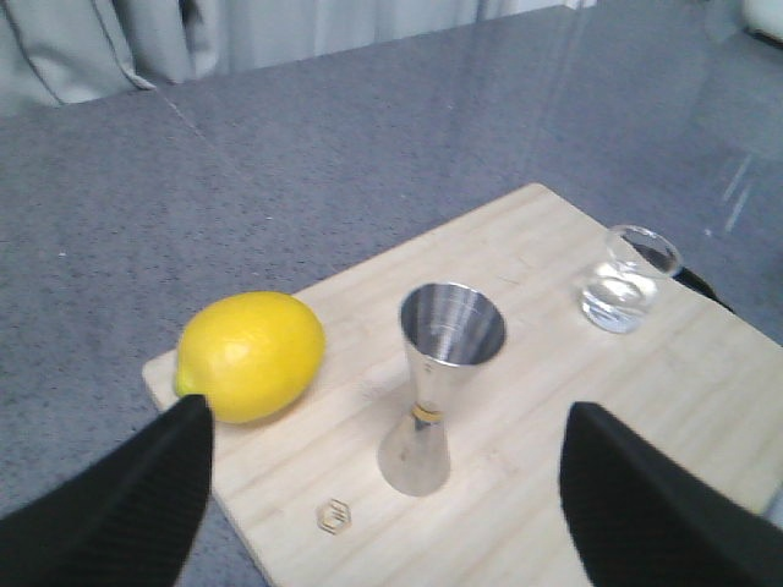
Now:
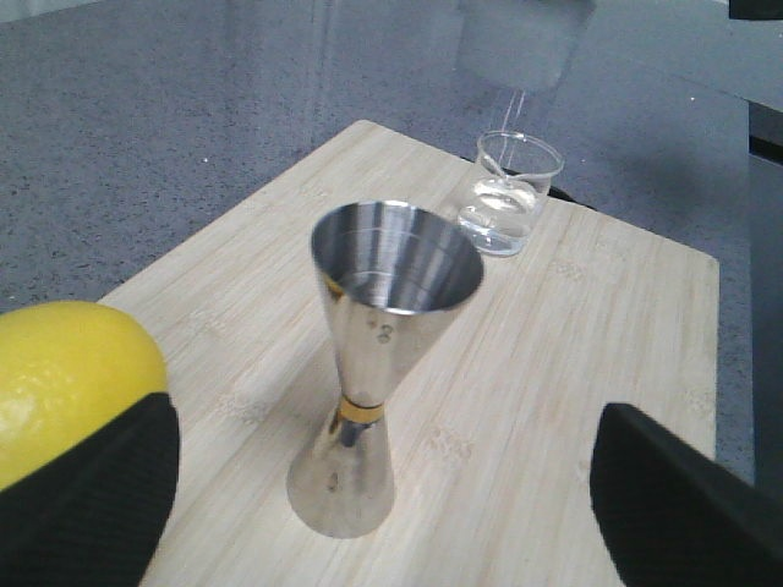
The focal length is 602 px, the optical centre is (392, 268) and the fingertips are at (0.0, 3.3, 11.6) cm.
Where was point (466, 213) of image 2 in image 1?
[591, 288]
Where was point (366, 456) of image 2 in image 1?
[426, 445]
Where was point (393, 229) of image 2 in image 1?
[460, 303]
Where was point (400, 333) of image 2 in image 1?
[438, 371]
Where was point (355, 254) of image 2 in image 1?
[432, 314]
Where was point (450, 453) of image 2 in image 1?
[499, 468]
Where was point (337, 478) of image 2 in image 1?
[406, 452]
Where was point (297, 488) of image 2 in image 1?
[384, 450]
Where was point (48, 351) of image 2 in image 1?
[259, 322]
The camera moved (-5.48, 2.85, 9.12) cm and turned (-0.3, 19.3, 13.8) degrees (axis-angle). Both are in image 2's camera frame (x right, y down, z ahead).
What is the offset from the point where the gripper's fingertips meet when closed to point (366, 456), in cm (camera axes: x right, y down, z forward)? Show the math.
Match in image 1: (426, 445)
Lens distortion: small
With the camera's turn undone = (426, 445) rotated by (0.3, -19.3, -13.8) degrees = (264, 458)
Parallax in x = 264 - 366 = -102 px
Pixels from centre = 264 - 392 = -128 px
Depth = (focal length * move right - pixels from centre * move ahead) / parallax = (602 * (-5.48) - (-128) * 9.12) / (-102) = (-3298.96 - (-1167.36)) / (-102) = -2131.6 / (-102) = 20.9 cm
Right of the camera = (x - centre x) * depth / focal length = (366 - 392) * 20.9 / 602 = -0.9 cm
Down from the camera = (y - centre y) * depth / focal length = (456 - 268) * 20.9 / 602 = 6.5 cm
Offset = (right, down, depth) - fingertips = (-0.9, 6.5, 20.9) - (0.0, 3.3, 11.6) = (-0.9, 3.2, 9.3) cm
Would the fingertips close on that exact spot? no
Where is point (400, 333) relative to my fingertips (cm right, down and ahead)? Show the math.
Match in image 1: (438, 371)
Lens distortion: small
With the camera's turn undone = (438, 371) rotated by (0.3, -19.3, -13.8) degrees = (258, 381)
Parallax in x = 258 - 400 = -142 px
Pixels from centre = 258 - 392 = -134 px
Depth = (focal length * move right - pixels from centre * move ahead) / parallax = (602 * (-5.48) - (-134) * 9.12) / (-142) = (-3298.96 - (-1222.08)) / (-142) = -2076.88 / (-142) = 14.6 cm
Right of the camera = (x - centre x) * depth / focal length = (400 - 392) * 14.6 / 602 = 0.2 cm
Down from the camera = (y - centre y) * depth / focal length = (333 - 268) * 14.6 / 602 = 1.6 cm
Offset = (right, down, depth) - fingertips = (0.2, 1.6, 14.6) - (0.0, 3.3, 11.6) = (0.2, -1.7, 3.0) cm
Would the fingertips close on that exact spot? no
